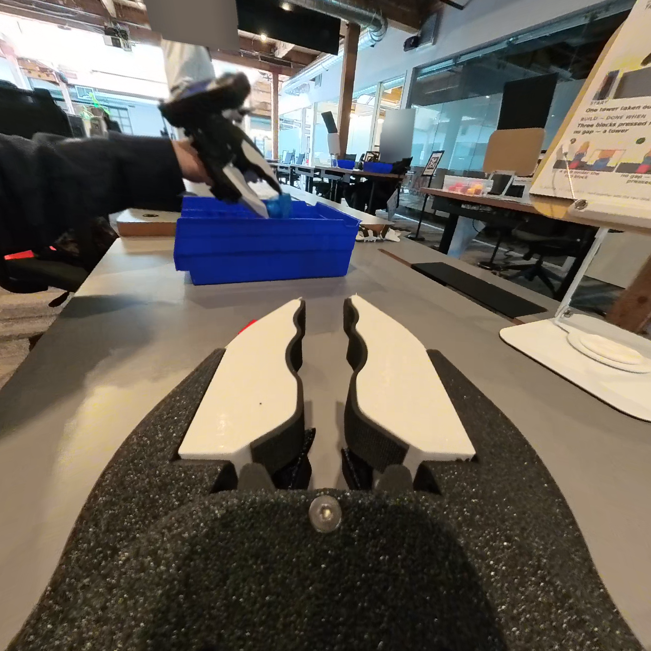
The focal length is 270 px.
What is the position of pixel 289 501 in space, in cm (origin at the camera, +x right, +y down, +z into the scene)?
(-0.7, 3.2, 5.0)

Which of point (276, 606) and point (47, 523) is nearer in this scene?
point (276, 606)

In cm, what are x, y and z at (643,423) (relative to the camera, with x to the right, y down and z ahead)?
(29.5, 9.1, 25.4)

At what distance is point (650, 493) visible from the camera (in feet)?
0.641

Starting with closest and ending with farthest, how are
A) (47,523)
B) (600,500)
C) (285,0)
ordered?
(47,523), (600,500), (285,0)

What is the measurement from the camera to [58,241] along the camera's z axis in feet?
3.149

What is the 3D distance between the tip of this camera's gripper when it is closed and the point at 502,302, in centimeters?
45.4

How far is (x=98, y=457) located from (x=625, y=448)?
0.405 m

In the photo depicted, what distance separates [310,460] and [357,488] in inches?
1.46

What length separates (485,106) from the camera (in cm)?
393.9

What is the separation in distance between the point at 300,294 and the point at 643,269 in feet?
8.039

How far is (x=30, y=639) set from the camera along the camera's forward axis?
0.127 ft

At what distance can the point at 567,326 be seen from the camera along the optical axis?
0.398m

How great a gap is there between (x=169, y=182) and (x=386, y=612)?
1.648 ft

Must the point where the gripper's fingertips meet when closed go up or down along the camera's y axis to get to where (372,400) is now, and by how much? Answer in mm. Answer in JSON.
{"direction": "down", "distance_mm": 32}

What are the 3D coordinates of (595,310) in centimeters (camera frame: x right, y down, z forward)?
(223.9, -12.8, 226.7)

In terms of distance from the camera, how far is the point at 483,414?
0.230 feet

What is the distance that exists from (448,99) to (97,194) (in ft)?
19.227

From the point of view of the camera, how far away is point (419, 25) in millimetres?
4513

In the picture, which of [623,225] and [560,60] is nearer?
[623,225]

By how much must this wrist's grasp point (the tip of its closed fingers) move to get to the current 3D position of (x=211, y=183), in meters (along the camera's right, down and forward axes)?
(-0.175, -0.205, 0.275)

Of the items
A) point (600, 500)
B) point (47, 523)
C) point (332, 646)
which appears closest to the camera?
point (332, 646)

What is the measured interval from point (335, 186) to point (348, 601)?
14.759ft

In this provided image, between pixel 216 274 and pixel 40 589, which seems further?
pixel 216 274

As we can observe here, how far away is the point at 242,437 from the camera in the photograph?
0.065 meters

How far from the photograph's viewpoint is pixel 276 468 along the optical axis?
0.072 meters

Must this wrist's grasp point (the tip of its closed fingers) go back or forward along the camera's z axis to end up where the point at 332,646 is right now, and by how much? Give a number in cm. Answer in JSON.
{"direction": "back", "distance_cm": 10.6}
